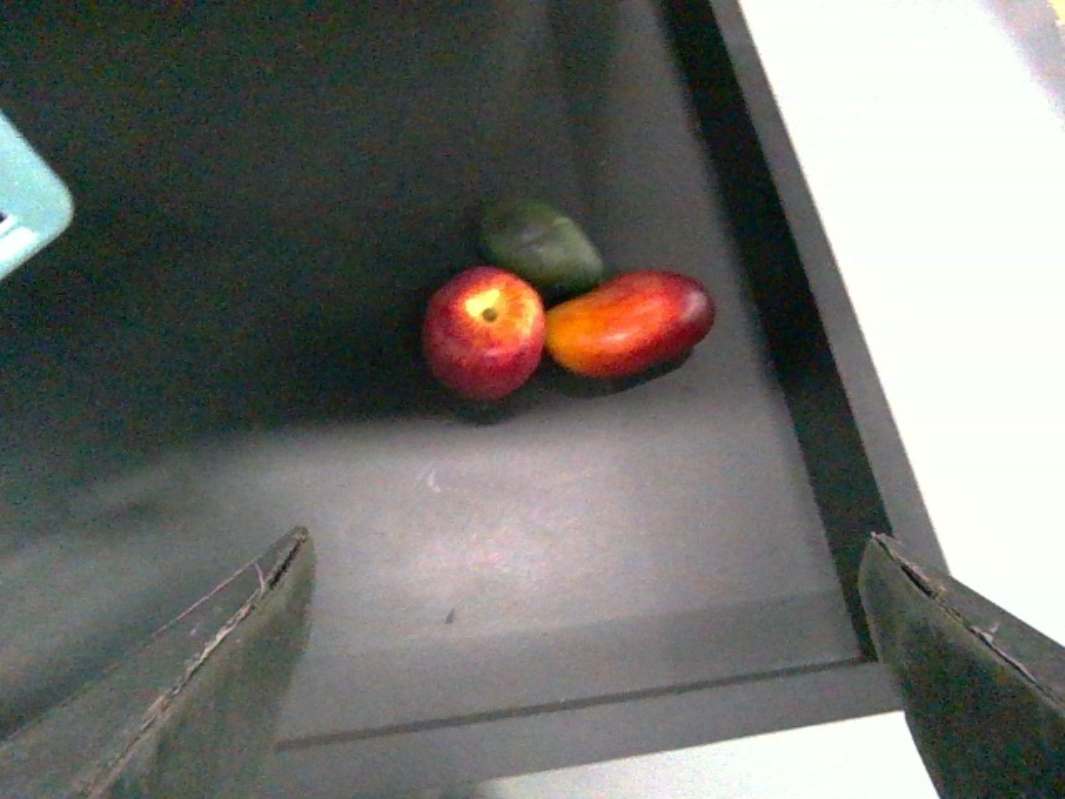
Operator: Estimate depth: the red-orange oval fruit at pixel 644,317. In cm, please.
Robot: 42.7 centimeters
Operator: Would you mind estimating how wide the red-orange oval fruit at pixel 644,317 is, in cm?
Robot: 6.3 centimeters
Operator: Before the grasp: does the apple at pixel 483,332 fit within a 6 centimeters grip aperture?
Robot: no
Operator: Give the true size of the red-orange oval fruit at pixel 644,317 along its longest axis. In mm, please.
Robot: 111 millimeters
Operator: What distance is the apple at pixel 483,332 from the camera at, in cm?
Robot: 39.5 centimeters
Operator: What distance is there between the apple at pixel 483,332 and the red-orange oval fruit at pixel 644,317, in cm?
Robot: 10.7 centimeters
